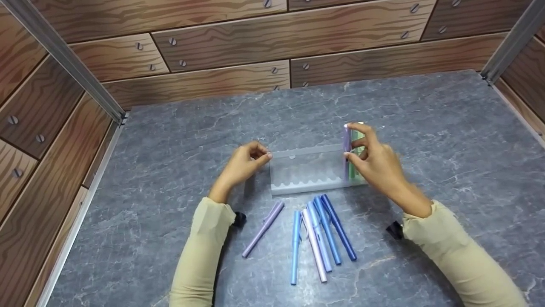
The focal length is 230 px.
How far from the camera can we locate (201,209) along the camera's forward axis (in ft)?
1.424

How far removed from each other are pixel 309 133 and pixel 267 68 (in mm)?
236

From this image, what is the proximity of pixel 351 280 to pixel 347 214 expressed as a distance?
0.407 feet

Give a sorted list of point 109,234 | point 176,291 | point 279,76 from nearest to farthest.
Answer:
point 176,291, point 109,234, point 279,76

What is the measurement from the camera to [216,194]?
17.77 inches

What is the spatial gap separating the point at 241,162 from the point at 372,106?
42.9cm

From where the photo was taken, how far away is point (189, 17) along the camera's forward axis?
56.6 centimetres

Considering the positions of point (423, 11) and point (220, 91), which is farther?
point (220, 91)

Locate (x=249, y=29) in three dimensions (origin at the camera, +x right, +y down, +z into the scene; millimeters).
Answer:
(-37, -303, 590)

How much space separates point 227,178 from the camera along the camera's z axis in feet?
1.506

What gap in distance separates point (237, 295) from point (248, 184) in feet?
0.751

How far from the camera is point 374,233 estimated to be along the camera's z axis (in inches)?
18.44

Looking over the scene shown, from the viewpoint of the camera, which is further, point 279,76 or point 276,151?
point 279,76

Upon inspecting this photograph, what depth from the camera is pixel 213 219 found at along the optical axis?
42.6cm

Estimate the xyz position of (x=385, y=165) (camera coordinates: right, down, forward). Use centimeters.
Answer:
(20.1, 2.8, 38.4)

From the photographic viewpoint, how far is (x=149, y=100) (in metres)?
0.784

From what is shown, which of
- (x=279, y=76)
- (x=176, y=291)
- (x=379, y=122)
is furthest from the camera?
(x=279, y=76)

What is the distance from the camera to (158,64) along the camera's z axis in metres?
0.667

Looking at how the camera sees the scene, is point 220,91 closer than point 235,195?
No

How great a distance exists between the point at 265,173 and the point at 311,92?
0.312 metres

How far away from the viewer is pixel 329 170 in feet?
1.830

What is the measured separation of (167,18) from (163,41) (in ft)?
0.216

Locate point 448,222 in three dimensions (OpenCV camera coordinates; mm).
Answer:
(276, 111, 346)
